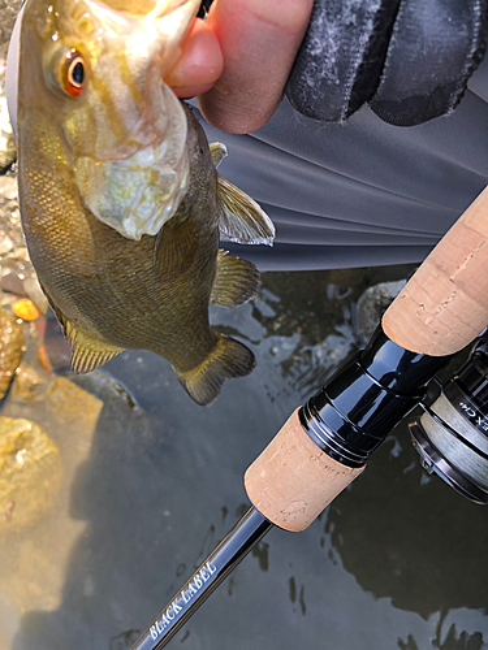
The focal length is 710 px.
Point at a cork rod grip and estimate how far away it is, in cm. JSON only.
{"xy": [294, 479], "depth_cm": 26.6}
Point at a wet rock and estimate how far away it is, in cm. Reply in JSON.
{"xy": [375, 306], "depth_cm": 49.1}
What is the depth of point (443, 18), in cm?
19.8
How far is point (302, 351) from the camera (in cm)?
50.2
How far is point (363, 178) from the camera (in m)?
0.34
